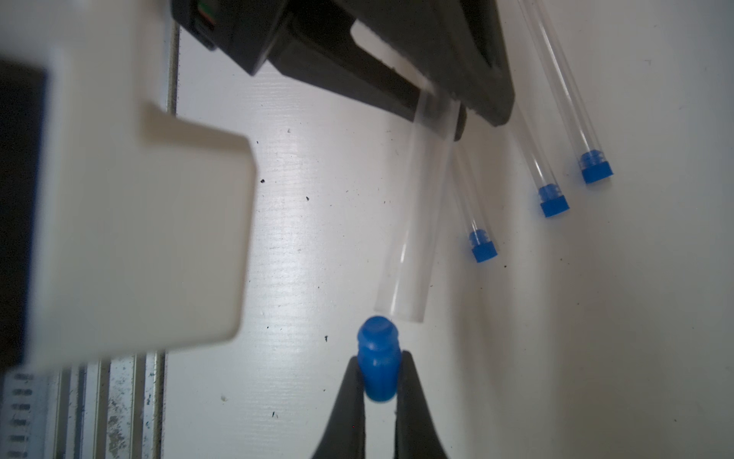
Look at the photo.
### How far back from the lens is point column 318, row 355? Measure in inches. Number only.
7.8

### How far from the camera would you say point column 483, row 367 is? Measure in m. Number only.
0.191

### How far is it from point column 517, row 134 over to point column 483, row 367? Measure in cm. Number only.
16.7

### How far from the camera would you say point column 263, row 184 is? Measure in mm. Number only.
209

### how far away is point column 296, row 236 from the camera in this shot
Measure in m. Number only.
0.204

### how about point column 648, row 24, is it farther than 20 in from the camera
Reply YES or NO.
NO

